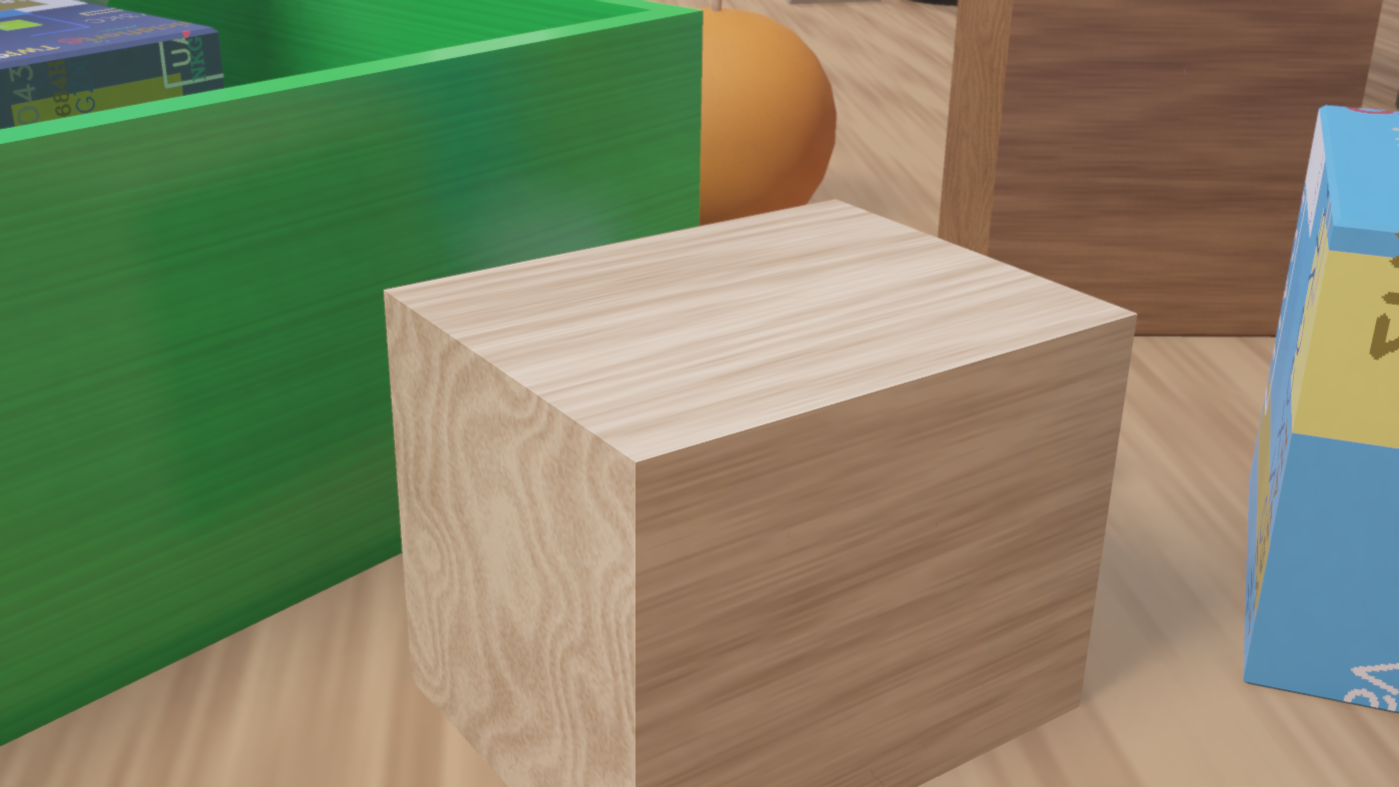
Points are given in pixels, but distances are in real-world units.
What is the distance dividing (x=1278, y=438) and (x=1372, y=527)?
0.074 ft

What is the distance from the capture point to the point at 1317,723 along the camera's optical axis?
7.82 inches

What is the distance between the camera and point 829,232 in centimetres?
20.4

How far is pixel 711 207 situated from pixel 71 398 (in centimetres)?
19.4

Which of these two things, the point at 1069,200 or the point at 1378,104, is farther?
the point at 1378,104

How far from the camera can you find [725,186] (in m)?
0.350

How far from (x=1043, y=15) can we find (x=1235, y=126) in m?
0.047

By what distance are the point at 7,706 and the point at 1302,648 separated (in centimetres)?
16.8

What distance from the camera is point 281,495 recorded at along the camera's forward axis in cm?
21.3

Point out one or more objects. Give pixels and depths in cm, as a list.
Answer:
- block (752,502): 15.1 cm

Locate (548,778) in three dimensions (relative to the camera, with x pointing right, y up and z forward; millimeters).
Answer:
(-17, -44, 173)

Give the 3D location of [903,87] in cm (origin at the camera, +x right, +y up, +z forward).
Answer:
(7.4, 11.1, 54.5)

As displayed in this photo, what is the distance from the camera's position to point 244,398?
0.203 m

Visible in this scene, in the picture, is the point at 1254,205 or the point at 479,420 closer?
the point at 479,420

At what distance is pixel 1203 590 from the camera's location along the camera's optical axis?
22.9cm

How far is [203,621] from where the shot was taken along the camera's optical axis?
208mm

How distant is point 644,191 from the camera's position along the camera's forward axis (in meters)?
0.255
